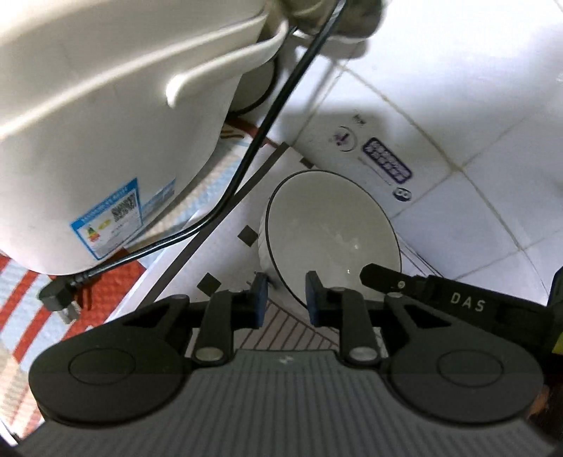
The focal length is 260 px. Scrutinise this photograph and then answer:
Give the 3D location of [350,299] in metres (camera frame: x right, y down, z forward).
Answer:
(0.025, 0.031, 0.093)

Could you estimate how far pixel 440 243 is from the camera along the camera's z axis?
11.45 inches

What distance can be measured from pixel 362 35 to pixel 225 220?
0.604ft

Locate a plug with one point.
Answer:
(58, 299)

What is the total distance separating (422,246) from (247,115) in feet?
0.898

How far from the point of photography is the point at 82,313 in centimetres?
15.1

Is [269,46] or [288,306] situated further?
[288,306]

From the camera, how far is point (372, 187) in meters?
0.289

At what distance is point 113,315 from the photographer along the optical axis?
0.160 m

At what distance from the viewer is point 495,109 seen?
15.8cm

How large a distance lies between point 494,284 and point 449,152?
0.741 feet

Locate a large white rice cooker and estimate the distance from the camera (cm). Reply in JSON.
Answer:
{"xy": [88, 141], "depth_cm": 7.4}

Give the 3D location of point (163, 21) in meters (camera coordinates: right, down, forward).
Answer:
(-0.041, -0.066, 0.063)

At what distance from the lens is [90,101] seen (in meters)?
0.062

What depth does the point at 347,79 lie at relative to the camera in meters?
0.216

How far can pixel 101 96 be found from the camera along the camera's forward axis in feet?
0.212

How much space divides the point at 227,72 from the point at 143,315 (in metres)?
0.114

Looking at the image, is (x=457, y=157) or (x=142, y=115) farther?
(x=457, y=157)
